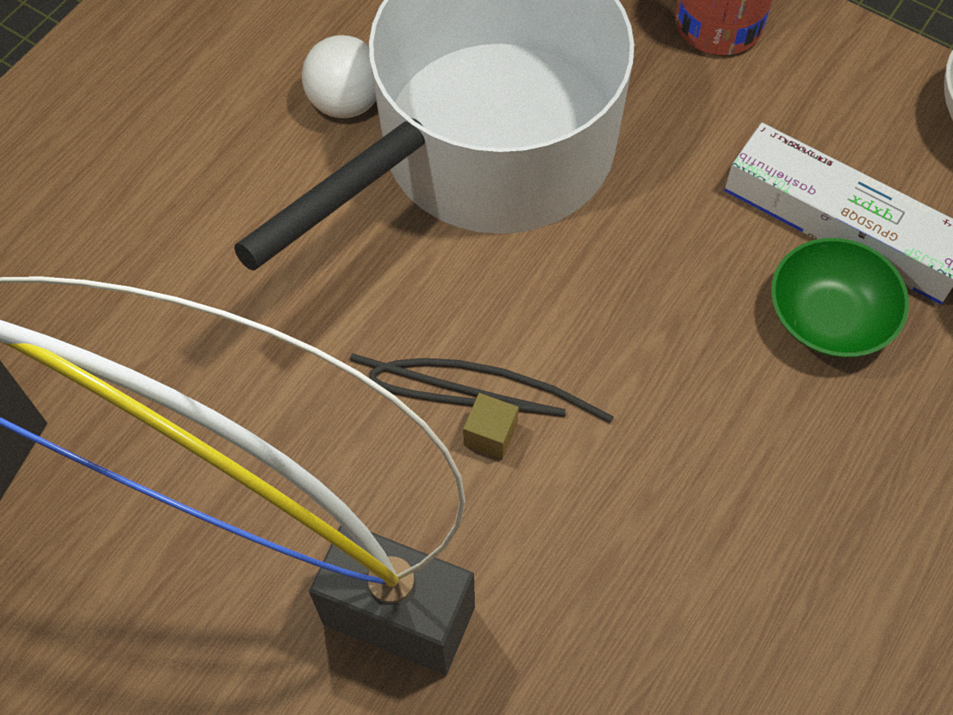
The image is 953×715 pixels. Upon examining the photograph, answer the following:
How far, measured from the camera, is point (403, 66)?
107.0 centimetres

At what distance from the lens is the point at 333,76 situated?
102.7 centimetres

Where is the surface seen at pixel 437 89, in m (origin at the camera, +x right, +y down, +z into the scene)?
(-0.033, -0.227, 1.090)

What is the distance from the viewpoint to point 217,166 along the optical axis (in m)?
1.061

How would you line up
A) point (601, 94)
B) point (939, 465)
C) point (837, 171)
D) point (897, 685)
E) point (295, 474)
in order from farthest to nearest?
point (601, 94) > point (837, 171) > point (939, 465) > point (897, 685) > point (295, 474)

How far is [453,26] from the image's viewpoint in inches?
42.56

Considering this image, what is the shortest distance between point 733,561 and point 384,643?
25.2cm

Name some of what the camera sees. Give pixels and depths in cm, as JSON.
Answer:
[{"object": "pot", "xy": [482, 102], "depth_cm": 108.4}, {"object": "block", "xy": [490, 426], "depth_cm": 92.0}]

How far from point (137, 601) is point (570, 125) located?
20.16 inches

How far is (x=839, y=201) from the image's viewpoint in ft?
3.266

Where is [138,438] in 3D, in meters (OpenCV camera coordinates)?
(-0.250, 0.060, 0.952)

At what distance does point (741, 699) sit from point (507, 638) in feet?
0.531

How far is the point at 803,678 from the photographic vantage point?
0.868 meters

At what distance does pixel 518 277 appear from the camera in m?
1.011

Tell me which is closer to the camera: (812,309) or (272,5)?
(812,309)

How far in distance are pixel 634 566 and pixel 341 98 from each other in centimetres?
43.9

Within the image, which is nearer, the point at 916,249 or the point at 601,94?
the point at 916,249

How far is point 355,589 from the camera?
2.663ft
